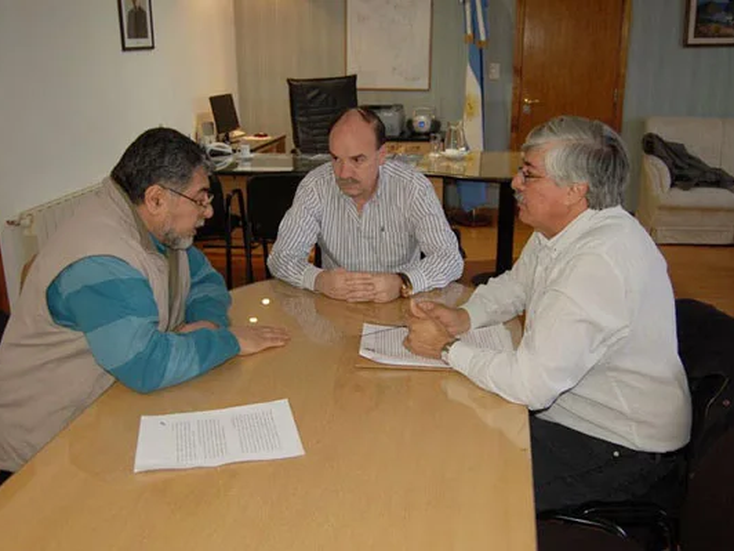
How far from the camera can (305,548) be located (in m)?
1.12

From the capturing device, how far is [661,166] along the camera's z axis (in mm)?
6115

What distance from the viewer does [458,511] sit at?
122 centimetres

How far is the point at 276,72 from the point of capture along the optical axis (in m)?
7.12

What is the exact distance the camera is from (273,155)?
5297 millimetres

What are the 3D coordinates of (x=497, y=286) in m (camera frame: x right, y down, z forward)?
(0.37, 0.03, 2.14)

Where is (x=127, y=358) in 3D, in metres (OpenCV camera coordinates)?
(-0.50, 0.17, 1.57)

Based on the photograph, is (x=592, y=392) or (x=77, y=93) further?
(x=77, y=93)

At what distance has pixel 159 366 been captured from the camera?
1.61 metres

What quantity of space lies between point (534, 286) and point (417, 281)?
50cm

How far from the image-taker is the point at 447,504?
1240 mm

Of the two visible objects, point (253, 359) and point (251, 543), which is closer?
point (251, 543)

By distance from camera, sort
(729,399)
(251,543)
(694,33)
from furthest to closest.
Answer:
(694,33), (729,399), (251,543)

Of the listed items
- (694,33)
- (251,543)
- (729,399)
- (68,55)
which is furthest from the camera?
(694,33)

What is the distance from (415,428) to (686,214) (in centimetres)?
516

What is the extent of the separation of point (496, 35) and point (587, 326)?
5.72 meters

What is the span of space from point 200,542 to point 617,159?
1228 millimetres

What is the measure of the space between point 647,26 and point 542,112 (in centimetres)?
111

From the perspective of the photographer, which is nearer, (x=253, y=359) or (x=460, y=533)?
(x=460, y=533)

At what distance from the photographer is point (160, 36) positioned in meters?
5.38

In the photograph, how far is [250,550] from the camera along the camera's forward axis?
1.11m

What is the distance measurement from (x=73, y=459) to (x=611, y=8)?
6377mm

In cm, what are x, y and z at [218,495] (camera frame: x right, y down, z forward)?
(-25, 36, 126)
